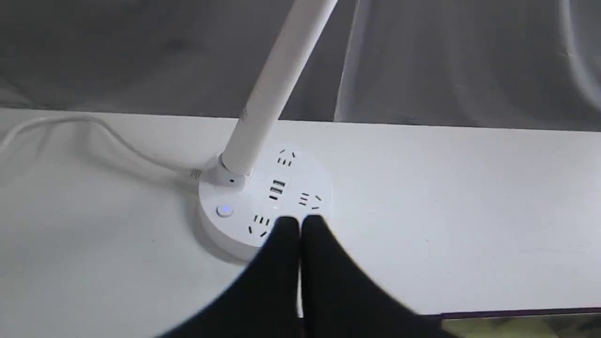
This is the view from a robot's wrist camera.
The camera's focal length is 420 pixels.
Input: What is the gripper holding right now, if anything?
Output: Nothing that can be seen.
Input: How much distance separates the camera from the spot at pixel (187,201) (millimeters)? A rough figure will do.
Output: 469 mm
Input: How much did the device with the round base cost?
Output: The photo can't tell.
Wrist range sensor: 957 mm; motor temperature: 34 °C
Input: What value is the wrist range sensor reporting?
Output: The wrist range sensor is reporting 957 mm.
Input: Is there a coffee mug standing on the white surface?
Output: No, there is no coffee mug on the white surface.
